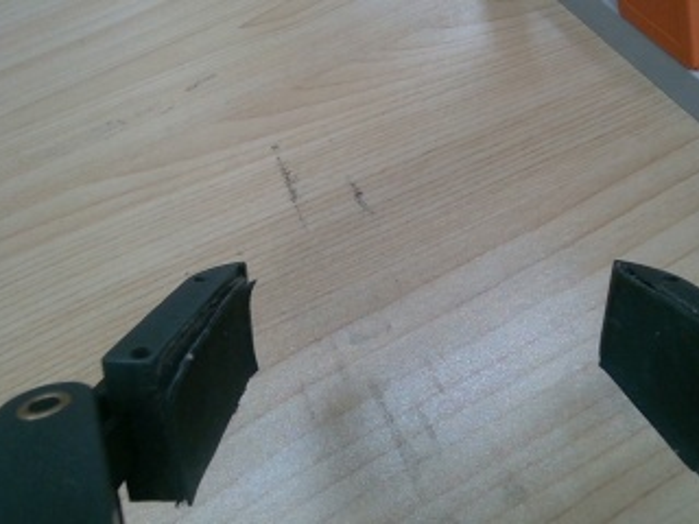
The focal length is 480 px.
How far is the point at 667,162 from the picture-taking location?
0.147m

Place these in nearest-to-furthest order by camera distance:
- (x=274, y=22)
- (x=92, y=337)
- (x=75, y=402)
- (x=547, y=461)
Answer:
(x=75, y=402), (x=547, y=461), (x=92, y=337), (x=274, y=22)

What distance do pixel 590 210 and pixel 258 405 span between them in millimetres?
118

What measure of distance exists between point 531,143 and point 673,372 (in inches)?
4.21

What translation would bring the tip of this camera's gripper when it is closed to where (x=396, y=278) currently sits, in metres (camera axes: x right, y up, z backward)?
(-0.001, 0.002, -0.036)

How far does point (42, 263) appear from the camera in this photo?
18.1 cm

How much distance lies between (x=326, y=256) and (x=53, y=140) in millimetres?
142

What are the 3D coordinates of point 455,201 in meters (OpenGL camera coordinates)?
(0.036, 0.020, -0.157)

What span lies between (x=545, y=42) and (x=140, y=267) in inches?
6.89

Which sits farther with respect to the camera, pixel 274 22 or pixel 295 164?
pixel 274 22

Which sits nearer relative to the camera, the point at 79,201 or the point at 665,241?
the point at 665,241

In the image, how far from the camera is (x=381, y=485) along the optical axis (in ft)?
0.402

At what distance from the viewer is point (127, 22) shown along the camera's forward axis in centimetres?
24.4

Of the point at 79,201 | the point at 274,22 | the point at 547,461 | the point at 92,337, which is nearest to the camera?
the point at 547,461

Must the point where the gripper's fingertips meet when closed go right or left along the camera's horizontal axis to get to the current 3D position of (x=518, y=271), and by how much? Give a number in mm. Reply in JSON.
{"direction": "right", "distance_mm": 35}

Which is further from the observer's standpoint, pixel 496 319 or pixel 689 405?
pixel 496 319

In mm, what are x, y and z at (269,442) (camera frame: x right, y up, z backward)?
(-22, -50, -134)

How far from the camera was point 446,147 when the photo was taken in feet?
0.552

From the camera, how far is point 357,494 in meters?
0.123

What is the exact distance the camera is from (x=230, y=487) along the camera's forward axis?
130 mm

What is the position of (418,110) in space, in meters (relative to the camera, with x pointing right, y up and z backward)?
(0.026, 0.058, -0.179)

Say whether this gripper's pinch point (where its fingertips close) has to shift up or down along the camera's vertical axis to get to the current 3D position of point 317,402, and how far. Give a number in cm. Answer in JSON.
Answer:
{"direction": "down", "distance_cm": 3.3}

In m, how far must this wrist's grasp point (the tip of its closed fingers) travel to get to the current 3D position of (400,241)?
0.044

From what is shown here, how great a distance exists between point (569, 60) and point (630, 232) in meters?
0.077

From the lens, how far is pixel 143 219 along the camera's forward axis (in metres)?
0.182

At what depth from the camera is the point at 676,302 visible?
0.074m

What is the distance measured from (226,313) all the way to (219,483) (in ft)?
0.235
